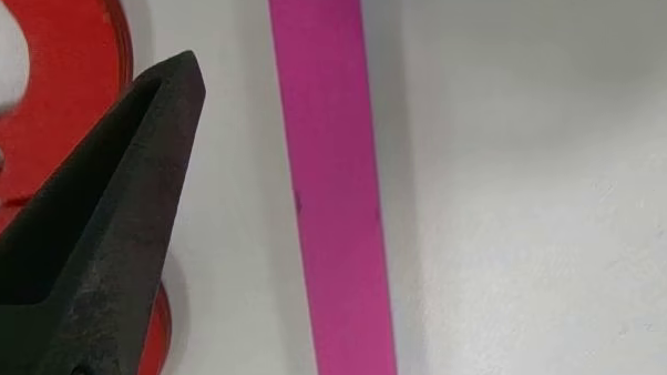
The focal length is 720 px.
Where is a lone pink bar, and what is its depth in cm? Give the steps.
Position in the image: (334, 175)
Edge pixels: (292, 186), (378, 177)
Apparent span = √((378 - 292)² + (186 - 177)²) = 86 px
Real span ≈ 2.0 cm
Depth = focal length × real span / apparent span = 720 × 2.0 / 86 = 16.7 cm
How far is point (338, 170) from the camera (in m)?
0.163
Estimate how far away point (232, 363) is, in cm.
18.8
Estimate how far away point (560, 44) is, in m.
0.168
